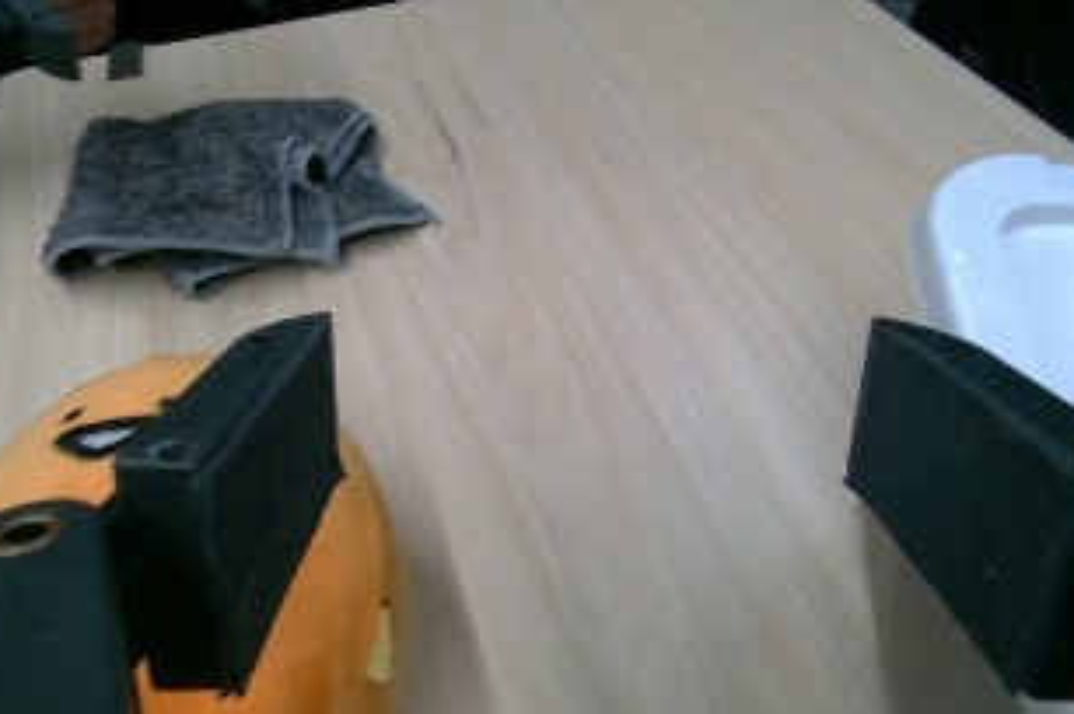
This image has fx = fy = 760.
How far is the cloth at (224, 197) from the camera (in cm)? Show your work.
Physical size ≈ 15.5 cm
Endpoints: (52, 224), (378, 174)
Size in pixels = sqrt((378 - 52)^2 + (224 - 174)^2) = 330 px
Distance = focal length * physical size / size in pixels = 760 * 15.5 / 330 = 35.7 cm
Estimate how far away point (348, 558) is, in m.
0.192
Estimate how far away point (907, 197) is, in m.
0.404
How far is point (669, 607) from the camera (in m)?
0.259
